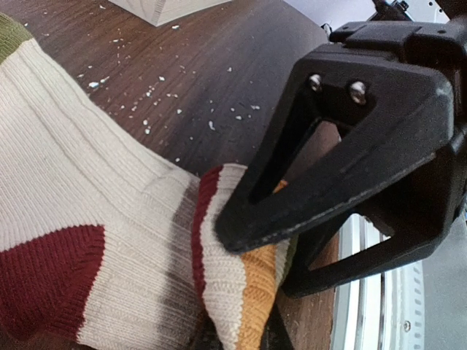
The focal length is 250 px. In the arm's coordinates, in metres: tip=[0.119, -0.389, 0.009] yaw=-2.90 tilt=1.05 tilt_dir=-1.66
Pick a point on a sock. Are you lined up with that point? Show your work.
Sock: at (98, 211)
Where the gripper would land if lowered vertically: (238, 307)
Offset right in the picture ≈ -0.063 m
Offset up in the picture ≈ 0.030 m
Picture right, in the arm's axes = (cos(yaw), sin(yaw)) = (cos(-2.90), sin(-2.90)) = (-0.971, -0.239)
Picture up, in the arm's axes = (-sin(yaw), cos(yaw)) = (0.239, -0.971)
Move = offset right · picture right + offset up · picture up = -0.063 · (-0.971, -0.239) + 0.030 · (0.239, -0.971) = (0.068, -0.014) m
New position = tip + move = (0.119, -0.389) + (0.068, -0.014) = (0.187, -0.403) m
Length of the move = √(0.068² + (-0.014)²) = 0.069 m
Lined up (within 0.02 m)? 0.069 ≥ 0.02, so no
